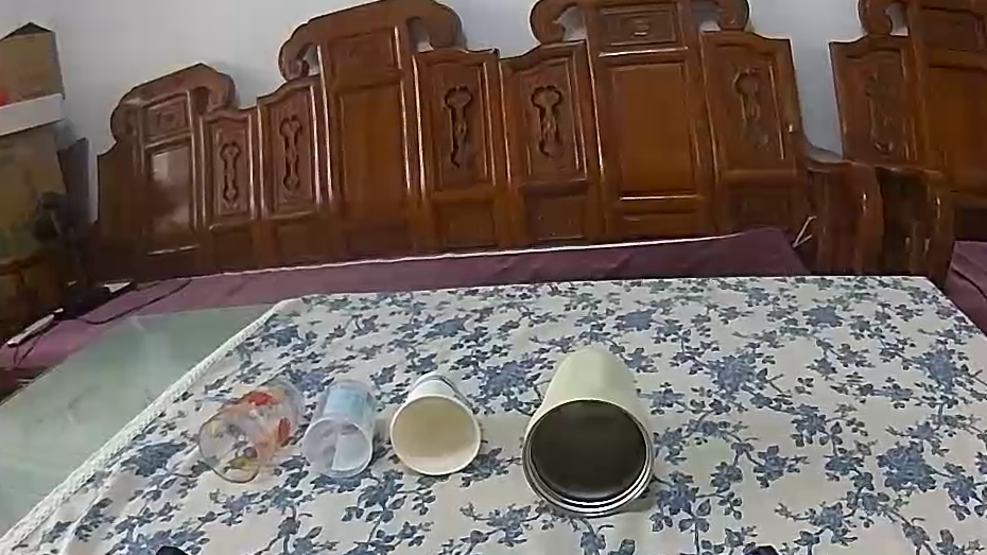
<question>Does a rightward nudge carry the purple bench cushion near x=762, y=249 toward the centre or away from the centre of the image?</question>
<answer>away from the centre</answer>
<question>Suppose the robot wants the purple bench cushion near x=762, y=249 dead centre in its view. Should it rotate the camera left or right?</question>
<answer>right</answer>
